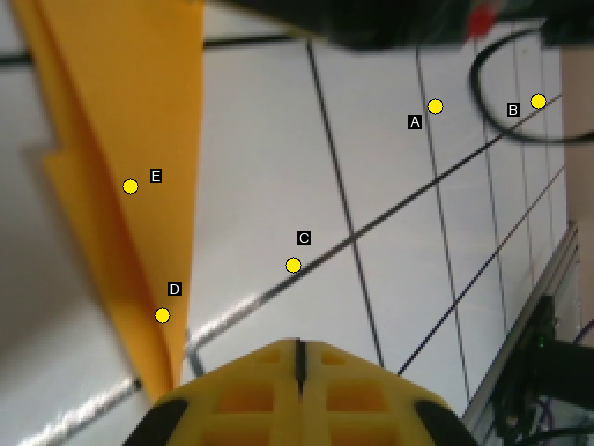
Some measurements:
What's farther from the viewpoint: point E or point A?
point A
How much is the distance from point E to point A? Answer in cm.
21.5 cm
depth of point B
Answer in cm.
42.6 cm
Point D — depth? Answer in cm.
12.2 cm
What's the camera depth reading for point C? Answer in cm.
16.5 cm
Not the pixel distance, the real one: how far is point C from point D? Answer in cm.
6.2 cm
